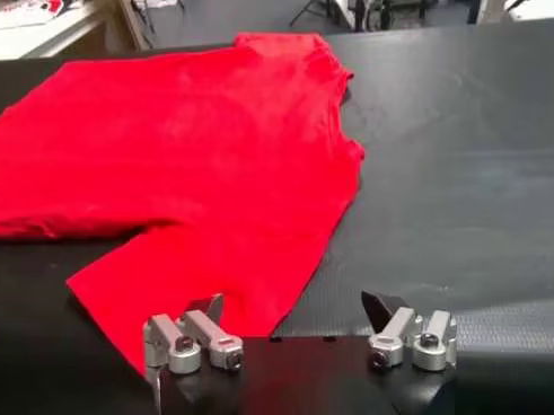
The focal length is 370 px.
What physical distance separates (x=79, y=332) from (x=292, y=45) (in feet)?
1.665

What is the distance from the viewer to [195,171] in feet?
1.237

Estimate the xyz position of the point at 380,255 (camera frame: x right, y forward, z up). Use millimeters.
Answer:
(80, 285, -37)

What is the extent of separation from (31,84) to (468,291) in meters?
0.684

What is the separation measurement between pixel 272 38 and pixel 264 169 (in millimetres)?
343

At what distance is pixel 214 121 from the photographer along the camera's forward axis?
44.5 cm

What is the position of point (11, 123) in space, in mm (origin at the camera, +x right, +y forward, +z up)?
(-346, 480, 109)

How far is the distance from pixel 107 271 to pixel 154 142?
19.2cm

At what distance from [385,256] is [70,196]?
29.4 cm

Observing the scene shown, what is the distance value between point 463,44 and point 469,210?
37.2 centimetres

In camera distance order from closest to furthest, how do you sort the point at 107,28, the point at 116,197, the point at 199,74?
the point at 116,197
the point at 199,74
the point at 107,28

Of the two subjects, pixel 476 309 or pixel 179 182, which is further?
pixel 179 182

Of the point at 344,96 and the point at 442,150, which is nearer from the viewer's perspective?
the point at 442,150

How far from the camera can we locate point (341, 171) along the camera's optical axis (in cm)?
35.6

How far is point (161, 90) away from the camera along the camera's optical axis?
0.519 meters

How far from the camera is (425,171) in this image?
0.353 metres

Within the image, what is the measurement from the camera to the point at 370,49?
0.578 metres

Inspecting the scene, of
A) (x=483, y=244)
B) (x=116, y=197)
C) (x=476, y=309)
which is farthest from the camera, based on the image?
(x=116, y=197)

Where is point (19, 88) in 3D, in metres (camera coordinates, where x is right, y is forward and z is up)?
(-0.414, 0.593, 0.191)

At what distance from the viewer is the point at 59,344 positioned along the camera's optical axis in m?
0.252

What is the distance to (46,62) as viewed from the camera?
66.5cm

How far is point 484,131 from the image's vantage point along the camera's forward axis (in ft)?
1.291

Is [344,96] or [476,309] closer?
[476,309]
